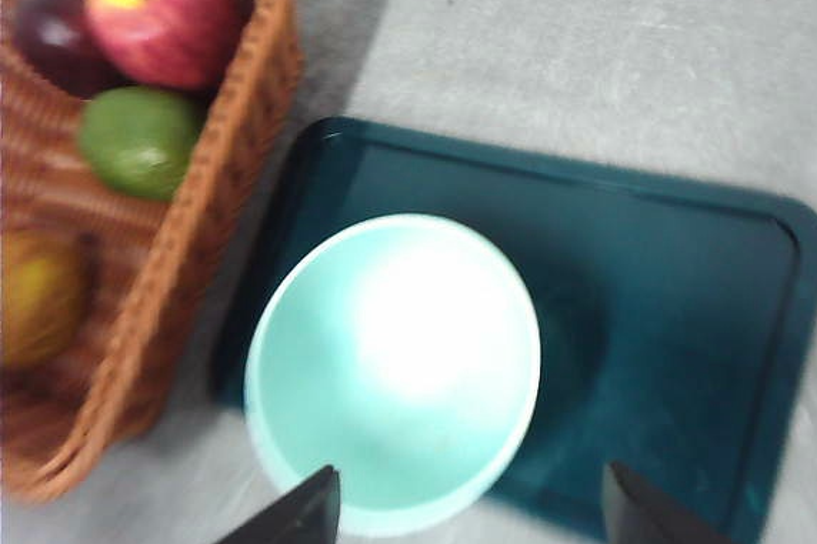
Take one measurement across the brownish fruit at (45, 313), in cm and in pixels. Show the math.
Physical size ~ 6.6 cm
Edges: (45, 362), (46, 233)
Size in the image = sqrt((46 - 45)**2 + (362 - 233)**2) = 129 px
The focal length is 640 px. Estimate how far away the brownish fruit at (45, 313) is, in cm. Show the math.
Depth = focal length * physical size / size in the image = 640 * 6.6 / 129 = 32.7 cm
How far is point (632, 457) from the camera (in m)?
0.272
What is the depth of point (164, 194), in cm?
32.3
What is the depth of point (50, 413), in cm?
33.2
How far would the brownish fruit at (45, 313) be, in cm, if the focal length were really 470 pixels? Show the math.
Depth = focal length * physical size / size in the image = 470 * 6.6 / 129 = 24.0 cm
